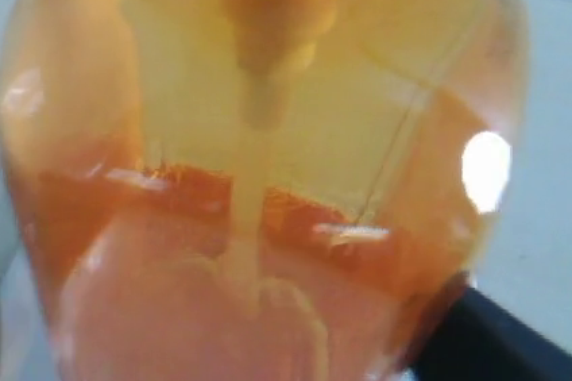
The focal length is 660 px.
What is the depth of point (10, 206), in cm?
31.4
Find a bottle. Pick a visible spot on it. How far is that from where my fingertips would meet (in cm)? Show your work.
Where the fingertips would meet: at (206, 320), depth ≈ 12.0 cm
Bottle: at (259, 97), depth ≈ 38.5 cm
Ahead = object depth - fingertip depth = 38.5 - 12.0 = 26.5 cm
Right of the fingertips ≈ 3.0 cm
Down from the fingertips ≈ -5.8 cm
Straight-line distance = √(ahead² + right² + down²) = √(26.5² + 3.0² + (-5.8)²) = 27.3 cm
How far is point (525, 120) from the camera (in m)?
0.387
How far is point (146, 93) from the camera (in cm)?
37.5
